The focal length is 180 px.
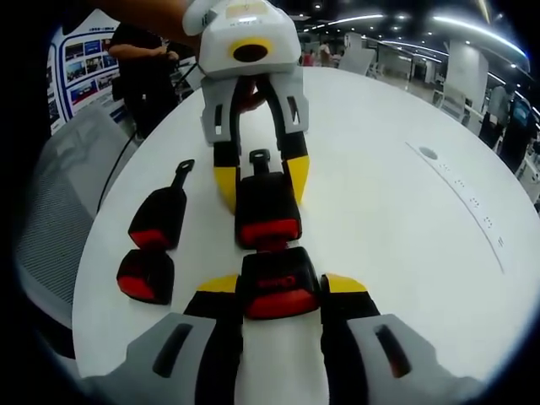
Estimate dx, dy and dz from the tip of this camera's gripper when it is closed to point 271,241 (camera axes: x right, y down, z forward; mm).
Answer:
(-6, -29, 10)

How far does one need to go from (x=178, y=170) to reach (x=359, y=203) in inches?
9.56

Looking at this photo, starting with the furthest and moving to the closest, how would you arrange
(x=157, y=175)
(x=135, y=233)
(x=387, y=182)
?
(x=157, y=175) > (x=387, y=182) > (x=135, y=233)

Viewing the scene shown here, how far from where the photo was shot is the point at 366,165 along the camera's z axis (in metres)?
0.212

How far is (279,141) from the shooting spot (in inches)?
6.20

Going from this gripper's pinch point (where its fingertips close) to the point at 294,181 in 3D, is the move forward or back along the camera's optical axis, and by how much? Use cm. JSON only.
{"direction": "forward", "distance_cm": 4.0}

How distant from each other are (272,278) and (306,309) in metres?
0.031

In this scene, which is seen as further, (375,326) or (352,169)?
(352,169)

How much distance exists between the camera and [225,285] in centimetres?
9.0

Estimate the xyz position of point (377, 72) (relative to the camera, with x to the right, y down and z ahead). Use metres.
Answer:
(3.064, -3.794, 3.605)

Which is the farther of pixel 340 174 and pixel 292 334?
pixel 340 174

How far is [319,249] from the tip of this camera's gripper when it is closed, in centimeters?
4.2

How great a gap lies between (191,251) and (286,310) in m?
0.102

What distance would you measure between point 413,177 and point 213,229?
25.7 cm

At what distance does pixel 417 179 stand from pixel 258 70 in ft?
0.764

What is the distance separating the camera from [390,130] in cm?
28.8

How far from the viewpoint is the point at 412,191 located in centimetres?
17.3

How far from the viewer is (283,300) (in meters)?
0.097

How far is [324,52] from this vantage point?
380.2cm

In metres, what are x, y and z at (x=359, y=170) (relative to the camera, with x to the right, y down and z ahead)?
(0.107, -0.036, 0.205)

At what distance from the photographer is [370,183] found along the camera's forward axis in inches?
7.39

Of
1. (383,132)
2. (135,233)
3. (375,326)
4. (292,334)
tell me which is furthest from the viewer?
(383,132)

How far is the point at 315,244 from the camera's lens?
14.5cm

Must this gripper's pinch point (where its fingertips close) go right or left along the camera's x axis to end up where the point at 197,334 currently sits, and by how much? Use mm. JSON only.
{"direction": "left", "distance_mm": 33}

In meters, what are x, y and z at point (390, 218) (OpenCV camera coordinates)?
(0.117, 0.018, 0.152)

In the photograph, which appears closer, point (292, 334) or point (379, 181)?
point (292, 334)

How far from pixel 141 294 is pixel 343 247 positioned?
0.570 feet
